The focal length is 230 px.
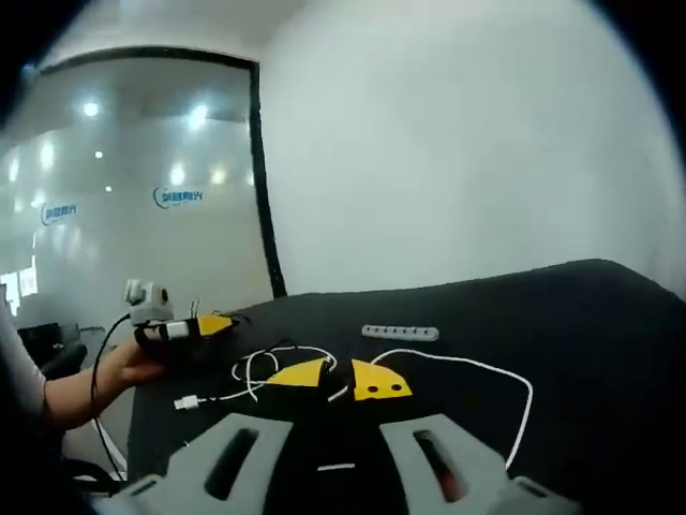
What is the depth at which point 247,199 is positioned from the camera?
1036 millimetres

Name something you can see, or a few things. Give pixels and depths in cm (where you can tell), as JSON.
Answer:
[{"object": "long white wire", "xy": [479, 364]}, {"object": "glass partition", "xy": [129, 193]}, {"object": "rack", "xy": [400, 333], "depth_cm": 28.9}]

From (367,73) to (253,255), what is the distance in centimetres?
92.8

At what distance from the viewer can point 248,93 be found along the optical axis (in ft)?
3.468

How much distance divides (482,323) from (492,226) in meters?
0.313

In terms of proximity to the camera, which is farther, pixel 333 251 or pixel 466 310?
pixel 333 251

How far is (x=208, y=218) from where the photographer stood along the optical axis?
889 millimetres

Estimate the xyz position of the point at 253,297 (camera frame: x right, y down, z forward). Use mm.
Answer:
(-416, 198, 1007)

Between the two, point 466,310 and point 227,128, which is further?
point 227,128

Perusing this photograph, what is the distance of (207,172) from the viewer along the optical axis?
891 millimetres

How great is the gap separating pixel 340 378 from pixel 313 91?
1.009 metres

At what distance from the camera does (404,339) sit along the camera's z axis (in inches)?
10.97

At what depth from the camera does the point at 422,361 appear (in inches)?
8.24

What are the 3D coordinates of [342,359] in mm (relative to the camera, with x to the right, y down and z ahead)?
(2, 130, 262)

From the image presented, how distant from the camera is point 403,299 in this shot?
0.506 m

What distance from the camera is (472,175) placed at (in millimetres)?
465

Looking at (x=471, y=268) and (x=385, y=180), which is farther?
(x=385, y=180)

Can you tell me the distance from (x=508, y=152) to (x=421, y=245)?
347 millimetres
